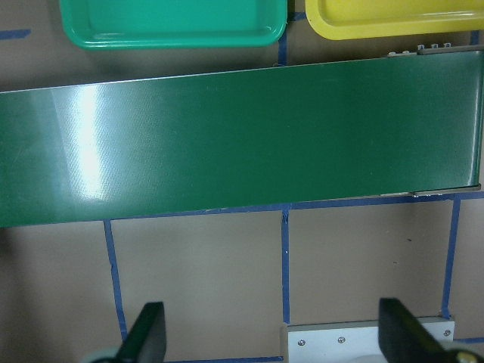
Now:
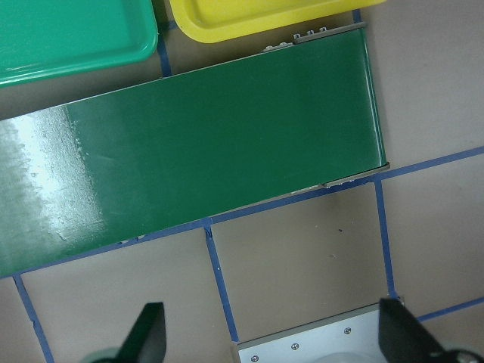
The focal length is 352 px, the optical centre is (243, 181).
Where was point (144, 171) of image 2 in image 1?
[252, 148]
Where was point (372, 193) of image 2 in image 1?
[449, 210]
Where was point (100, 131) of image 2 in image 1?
[222, 104]
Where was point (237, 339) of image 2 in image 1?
[288, 321]
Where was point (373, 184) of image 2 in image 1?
[452, 201]
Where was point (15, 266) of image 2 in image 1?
[120, 212]
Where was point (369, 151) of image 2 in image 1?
[465, 169]
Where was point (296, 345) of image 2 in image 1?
[343, 339]
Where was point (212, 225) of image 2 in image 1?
[290, 211]
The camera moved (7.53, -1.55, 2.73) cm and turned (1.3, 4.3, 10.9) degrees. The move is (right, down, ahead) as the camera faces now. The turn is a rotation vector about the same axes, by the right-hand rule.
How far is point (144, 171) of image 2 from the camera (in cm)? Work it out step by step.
Match in image 1: (252, 148)
Lens distortion: small
With the camera's turn undone = (252, 148) rotated by (-1.3, -4.3, -10.9) degrees = (220, 157)
Disparity in x = 220 − 144 = 76 px
Pixels from centre = 220 − 243 = -23 px
Depth = (focal length × move right − pixels from centre × move ahead) ÷ disparity = (352 × 7.53 − (-23) × 2.73) ÷ 76 = (2650.56 − (-62.79)) ÷ 76 = 2713.35 ÷ 76 = 35.7 cm
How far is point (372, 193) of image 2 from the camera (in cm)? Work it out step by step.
Match in image 1: (449, 210)
Lens distortion: small
With the camera's turn undone = (449, 210) rotated by (-1.3, -4.3, -10.9) degrees = (418, 181)
Disparity in x = 418 − 372 = 46 px
Pixels from centre = 418 − 243 = 175 px
Depth = (focal length × move right − pixels from centre × move ahead) ÷ disparity = (352 × 7.53 − 175 × 2.73) ÷ 46 = (2650.56 − 477.75) ÷ 46 = 2172.81 ÷ 46 = 47.2 cm
